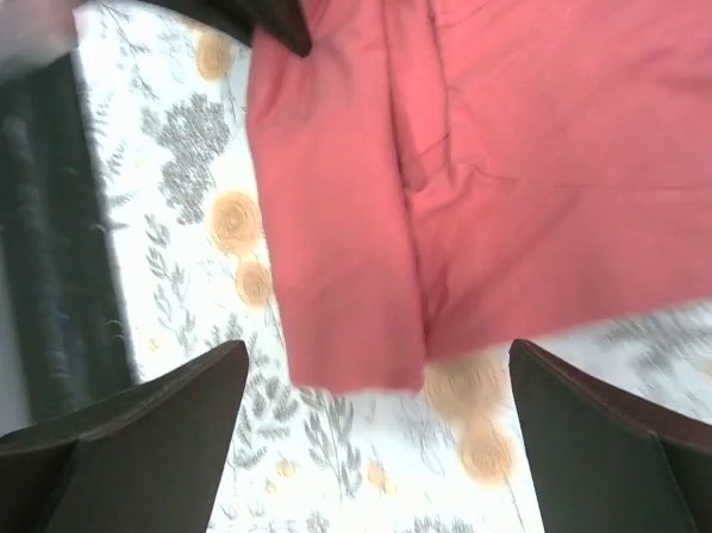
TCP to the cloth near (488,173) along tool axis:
11 centimetres
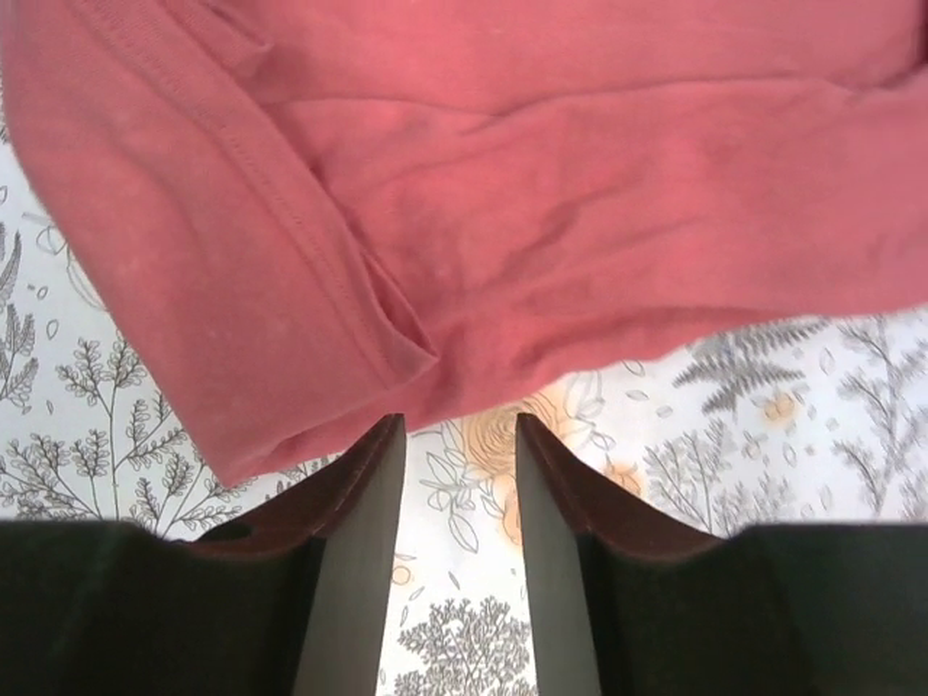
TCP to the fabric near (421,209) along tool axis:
8 centimetres
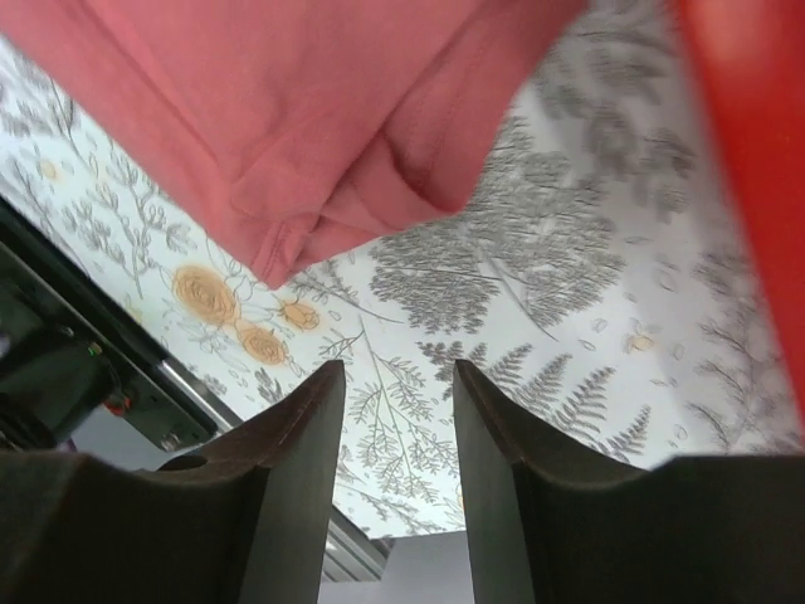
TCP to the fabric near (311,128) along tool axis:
8 centimetres
